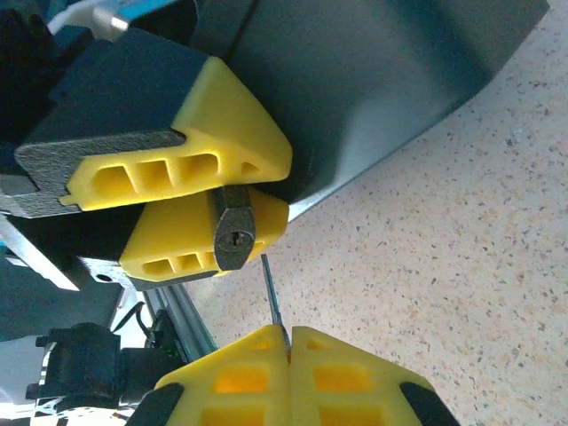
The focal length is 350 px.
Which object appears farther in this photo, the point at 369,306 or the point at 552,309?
the point at 369,306

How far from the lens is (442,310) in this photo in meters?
0.206

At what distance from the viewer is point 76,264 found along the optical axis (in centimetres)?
12.2

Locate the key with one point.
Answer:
(271, 289)

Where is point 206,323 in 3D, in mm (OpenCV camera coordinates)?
(-94, 128, 413)

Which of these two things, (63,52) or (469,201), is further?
(469,201)

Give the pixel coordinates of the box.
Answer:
(382, 80)

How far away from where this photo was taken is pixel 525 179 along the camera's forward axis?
188 millimetres

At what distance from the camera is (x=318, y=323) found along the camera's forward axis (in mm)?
279

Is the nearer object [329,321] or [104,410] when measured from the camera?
[329,321]

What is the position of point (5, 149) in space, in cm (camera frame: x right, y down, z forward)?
(-6.9, -1.7, 8.5)

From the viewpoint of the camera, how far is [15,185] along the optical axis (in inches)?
3.37

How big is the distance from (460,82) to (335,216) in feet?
0.698

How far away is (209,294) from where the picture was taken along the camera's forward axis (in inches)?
16.74

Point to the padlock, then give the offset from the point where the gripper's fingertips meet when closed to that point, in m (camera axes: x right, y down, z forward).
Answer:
(233, 232), offset (-0.017, -0.030, 0.015)

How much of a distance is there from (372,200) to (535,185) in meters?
0.107

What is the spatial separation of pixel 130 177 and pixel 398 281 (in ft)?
0.632

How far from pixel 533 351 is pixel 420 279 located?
69 mm

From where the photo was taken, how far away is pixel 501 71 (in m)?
0.213

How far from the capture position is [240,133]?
96 mm
